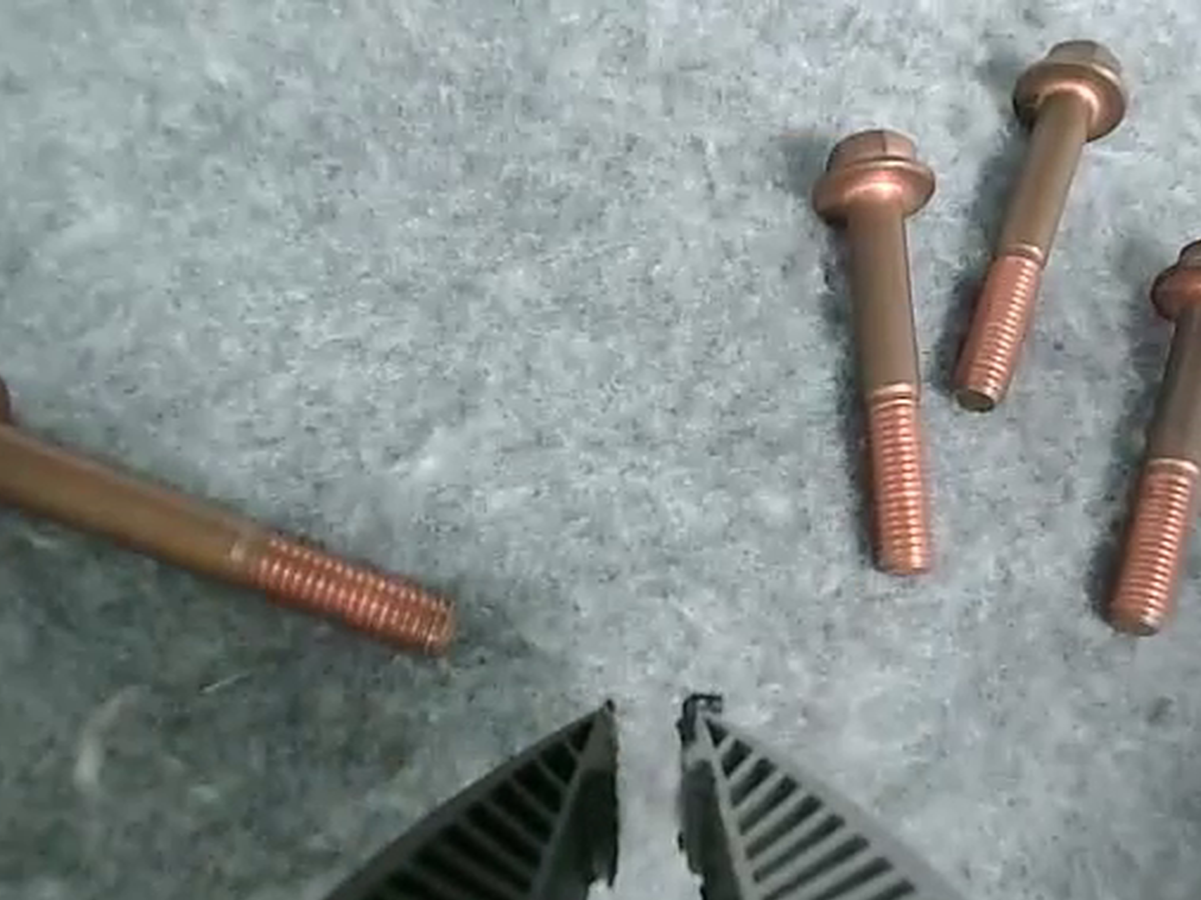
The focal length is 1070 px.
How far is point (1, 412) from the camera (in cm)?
14.3
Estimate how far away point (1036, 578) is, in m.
0.178
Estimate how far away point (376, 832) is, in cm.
14.5
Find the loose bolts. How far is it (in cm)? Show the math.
Position in the image: (884, 331)
Edge pixels: (869, 542), (874, 131)
Size in pixels = √((874 − 869)² + (542 − 131)²) = 411 px
Physical size ≈ 7.1 cm
Depth = focal length × physical size / size in pixels = 1070 × 7.1 / 411 = 18.5 cm
